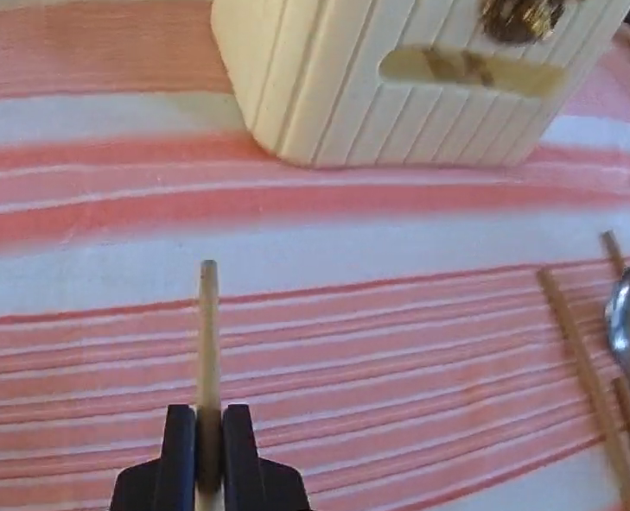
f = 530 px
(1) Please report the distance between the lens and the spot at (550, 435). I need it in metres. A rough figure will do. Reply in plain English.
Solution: Measured from the camera, the spot at (550, 435) is 0.18 metres away.
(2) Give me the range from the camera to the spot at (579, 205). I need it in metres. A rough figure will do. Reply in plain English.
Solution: The depth of the spot at (579, 205) is 0.27 metres.
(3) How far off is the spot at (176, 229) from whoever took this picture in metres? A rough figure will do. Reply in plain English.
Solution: The camera sees the spot at (176, 229) at a depth of 0.18 metres.
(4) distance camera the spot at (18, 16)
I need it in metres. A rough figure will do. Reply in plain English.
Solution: Along the camera's viewing axis, the spot at (18, 16) is 0.23 metres out.
